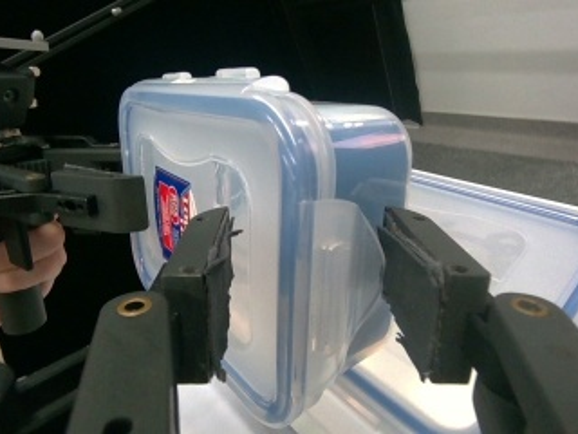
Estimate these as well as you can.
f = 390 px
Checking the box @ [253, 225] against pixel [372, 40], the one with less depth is the box @ [253, 225].
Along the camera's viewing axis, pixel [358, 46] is 1.27 m out.
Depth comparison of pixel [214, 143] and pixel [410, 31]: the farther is pixel [410, 31].
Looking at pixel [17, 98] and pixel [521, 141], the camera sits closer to pixel [17, 98].
